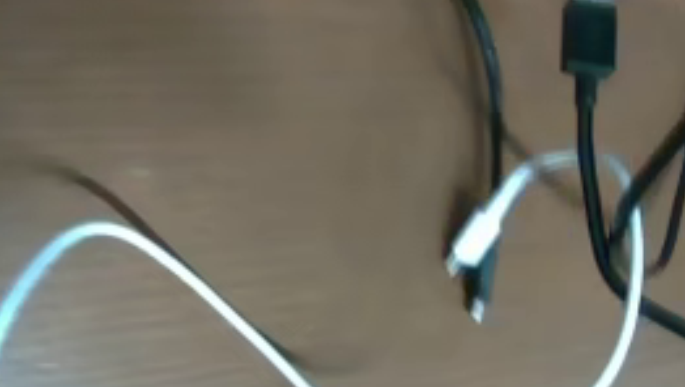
the point at (90,132) depth from viewpoint (centimetres) = 24
camera depth of the point at (537,385) (centimetres) = 32
greater camera distance (the point at (236,218), the point at (568,241)) = point at (568,241)
the point at (657,45) depth value (centimetres) = 36
depth of the point at (56,252) (centimetres) = 24
measured depth of the point at (16,351) (centimetres) = 23
range the point at (90,132) to the point at (56,252) (centimetres) = 4
